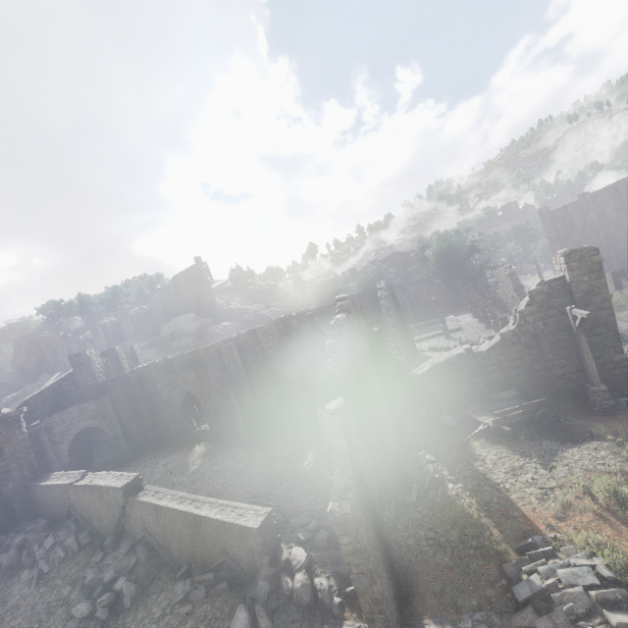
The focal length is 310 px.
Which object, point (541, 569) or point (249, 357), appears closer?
point (541, 569)

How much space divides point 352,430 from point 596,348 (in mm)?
13588

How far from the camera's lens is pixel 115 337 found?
57.8 metres

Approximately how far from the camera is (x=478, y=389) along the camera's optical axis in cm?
1669

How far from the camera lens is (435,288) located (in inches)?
1736

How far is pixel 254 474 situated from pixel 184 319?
40927 mm

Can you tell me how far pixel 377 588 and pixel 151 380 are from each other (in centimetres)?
2184

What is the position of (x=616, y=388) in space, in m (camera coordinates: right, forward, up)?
(14.11, 14.63, -3.45)

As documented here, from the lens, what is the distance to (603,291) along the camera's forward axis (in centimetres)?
1419

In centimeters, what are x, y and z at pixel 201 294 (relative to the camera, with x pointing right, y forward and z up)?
(-2067, 5778, 352)

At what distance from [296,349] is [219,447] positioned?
8.49 m

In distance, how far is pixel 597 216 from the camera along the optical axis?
45406 millimetres

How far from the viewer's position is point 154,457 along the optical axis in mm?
22203

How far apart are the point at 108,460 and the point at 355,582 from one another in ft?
73.3

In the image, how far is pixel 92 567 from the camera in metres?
12.7

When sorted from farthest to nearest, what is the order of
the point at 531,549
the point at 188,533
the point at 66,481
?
the point at 66,481 > the point at 188,533 > the point at 531,549

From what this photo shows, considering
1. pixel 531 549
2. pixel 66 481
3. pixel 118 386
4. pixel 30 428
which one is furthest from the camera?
pixel 118 386

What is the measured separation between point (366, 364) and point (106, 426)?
20698 mm

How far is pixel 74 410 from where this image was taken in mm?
21156

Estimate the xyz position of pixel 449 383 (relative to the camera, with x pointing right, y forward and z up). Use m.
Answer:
(7.41, 17.11, -3.77)

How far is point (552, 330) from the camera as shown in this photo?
15.3 metres

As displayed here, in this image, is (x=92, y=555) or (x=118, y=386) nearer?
(x=92, y=555)

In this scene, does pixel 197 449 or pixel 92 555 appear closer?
pixel 92 555
